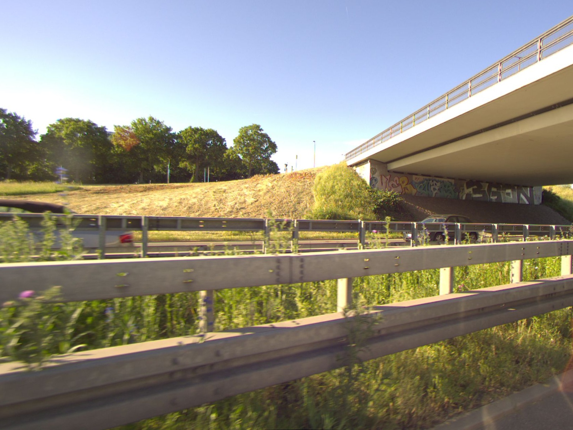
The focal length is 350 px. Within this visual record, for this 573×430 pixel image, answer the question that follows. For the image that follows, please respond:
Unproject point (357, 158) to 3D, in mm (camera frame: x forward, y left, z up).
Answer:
(36732, -7544, 5663)

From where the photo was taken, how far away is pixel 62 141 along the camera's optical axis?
6721 centimetres

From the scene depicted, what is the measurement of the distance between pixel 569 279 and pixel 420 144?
23.4 m

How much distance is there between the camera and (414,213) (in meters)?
32.6

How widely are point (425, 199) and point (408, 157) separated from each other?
8512 mm

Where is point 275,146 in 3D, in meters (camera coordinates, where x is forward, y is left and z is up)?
(69.46, 2.09, 12.85)

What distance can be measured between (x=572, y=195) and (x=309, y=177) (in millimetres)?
54661

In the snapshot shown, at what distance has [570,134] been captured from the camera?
16919 millimetres

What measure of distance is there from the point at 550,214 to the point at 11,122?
91606 millimetres

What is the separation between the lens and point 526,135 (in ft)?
57.9

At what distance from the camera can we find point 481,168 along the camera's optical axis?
33096 millimetres

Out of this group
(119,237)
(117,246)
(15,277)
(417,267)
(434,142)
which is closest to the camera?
(417,267)

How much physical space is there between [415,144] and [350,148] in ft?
47.3

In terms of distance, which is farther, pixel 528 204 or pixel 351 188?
pixel 528 204

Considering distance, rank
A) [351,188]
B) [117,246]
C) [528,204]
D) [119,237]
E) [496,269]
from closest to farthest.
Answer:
[117,246]
[496,269]
[119,237]
[351,188]
[528,204]

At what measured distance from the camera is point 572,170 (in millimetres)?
32188

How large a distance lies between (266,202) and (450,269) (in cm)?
2502

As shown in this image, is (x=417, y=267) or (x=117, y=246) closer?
(x=417, y=267)

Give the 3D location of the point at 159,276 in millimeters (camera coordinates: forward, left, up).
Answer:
(4100, 1442, -677)

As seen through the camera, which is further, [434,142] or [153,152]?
[153,152]

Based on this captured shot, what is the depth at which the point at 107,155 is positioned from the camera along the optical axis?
69741 millimetres

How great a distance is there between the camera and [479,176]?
136 feet

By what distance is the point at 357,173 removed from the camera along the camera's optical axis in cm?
3825
